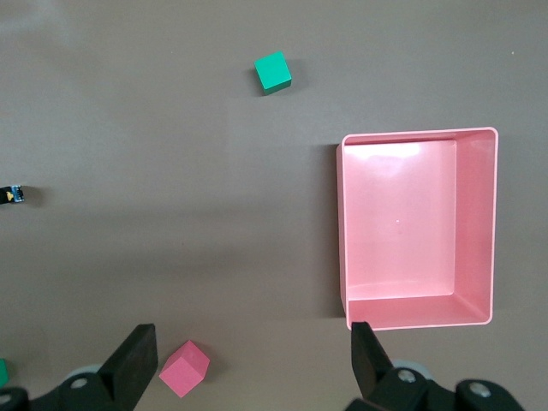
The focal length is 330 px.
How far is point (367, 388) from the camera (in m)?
0.121
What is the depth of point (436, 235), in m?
0.624
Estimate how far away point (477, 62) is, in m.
0.582
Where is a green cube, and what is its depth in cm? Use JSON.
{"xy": [272, 70], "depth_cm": 54.2}
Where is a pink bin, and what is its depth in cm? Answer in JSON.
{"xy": [417, 190], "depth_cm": 61.3}
